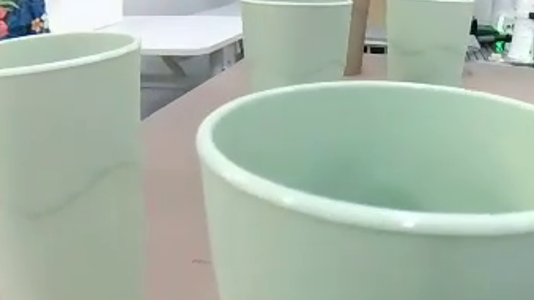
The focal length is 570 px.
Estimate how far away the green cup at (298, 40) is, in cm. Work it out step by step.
Real size ≈ 8.0 cm
Edges: (244, 43), (348, 38)
Size in the image = sqrt((348 - 244)^2 + (43 - 38)^2) = 104 px
Distance from the camera = focal length * real size / size in the image = 570 * 8.0 / 104 = 43.8 cm
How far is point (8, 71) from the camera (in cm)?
16.9
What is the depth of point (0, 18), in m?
0.637
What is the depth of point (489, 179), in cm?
12.2
